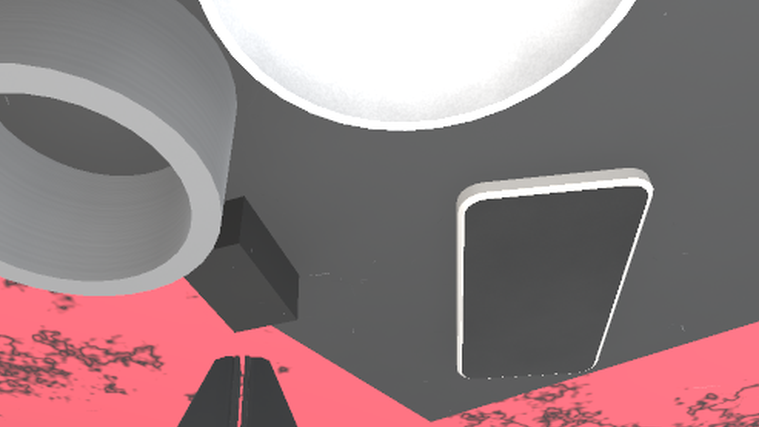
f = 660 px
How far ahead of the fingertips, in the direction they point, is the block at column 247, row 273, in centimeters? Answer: 8.6 cm
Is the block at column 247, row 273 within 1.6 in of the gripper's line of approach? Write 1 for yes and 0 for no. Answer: 0
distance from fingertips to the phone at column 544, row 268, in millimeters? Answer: 175 mm
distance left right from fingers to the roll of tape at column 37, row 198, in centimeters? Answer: 7.9 cm to the left
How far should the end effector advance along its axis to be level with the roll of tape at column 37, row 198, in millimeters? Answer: 92 mm
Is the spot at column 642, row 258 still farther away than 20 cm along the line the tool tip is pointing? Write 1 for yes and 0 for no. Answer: 0
